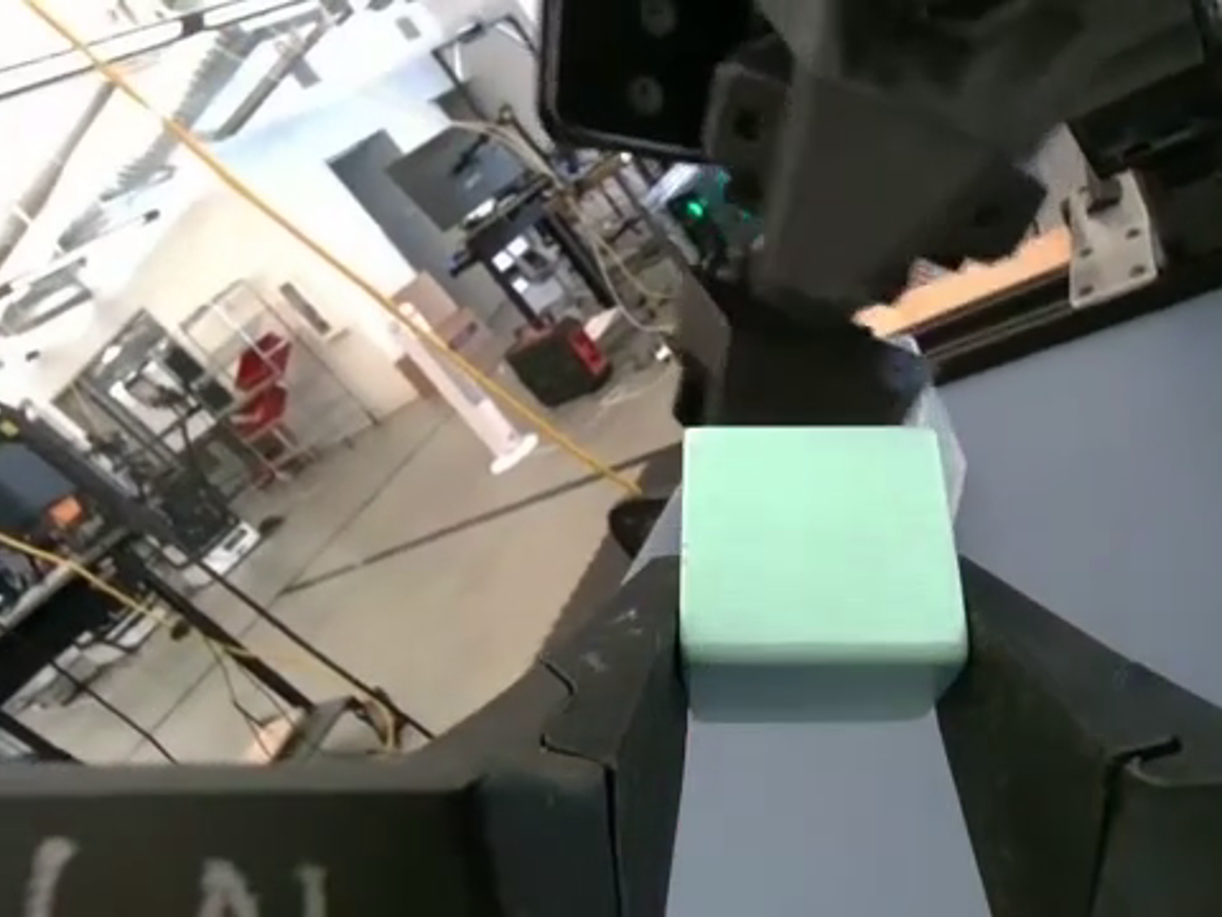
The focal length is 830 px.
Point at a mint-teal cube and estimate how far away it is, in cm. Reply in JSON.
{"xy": [818, 584], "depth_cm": 9.0}
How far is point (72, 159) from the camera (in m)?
4.34
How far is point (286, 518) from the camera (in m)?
4.94
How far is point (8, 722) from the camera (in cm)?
212.6
